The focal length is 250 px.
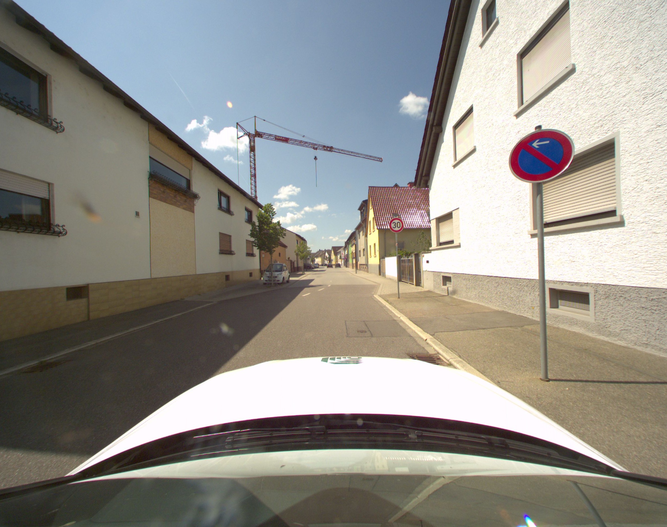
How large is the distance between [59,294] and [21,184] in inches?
105

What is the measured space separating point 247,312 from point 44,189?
5.84 meters

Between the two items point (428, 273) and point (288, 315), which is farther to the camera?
point (428, 273)

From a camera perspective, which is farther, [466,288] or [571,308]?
[466,288]

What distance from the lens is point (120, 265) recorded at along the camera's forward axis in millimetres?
8297

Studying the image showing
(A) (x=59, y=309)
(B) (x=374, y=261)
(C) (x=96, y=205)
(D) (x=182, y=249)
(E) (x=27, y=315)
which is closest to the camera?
(E) (x=27, y=315)

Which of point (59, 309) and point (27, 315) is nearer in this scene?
point (27, 315)

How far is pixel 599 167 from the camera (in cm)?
429

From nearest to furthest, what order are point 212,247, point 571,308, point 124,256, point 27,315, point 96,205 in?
point 571,308
point 27,315
point 96,205
point 124,256
point 212,247

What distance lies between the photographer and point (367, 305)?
869cm

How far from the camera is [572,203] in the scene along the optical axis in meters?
4.75

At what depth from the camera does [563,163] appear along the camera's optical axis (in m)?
2.87

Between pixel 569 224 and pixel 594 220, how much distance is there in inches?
17.5

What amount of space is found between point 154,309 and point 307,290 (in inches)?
276

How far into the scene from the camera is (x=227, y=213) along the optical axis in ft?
55.8

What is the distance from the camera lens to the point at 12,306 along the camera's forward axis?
543 centimetres

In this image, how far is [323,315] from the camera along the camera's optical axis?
23.8 ft

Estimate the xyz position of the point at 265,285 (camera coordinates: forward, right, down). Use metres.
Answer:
(17.15, -4.96, 1.62)

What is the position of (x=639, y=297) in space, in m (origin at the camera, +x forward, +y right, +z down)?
(3.65, 4.40, 0.51)

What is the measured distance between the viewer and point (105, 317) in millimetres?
7571

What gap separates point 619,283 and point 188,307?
11809 mm

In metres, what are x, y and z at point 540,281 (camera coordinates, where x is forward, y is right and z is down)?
(5.38, 4.36, 0.41)

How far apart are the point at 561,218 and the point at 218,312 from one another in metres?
9.43
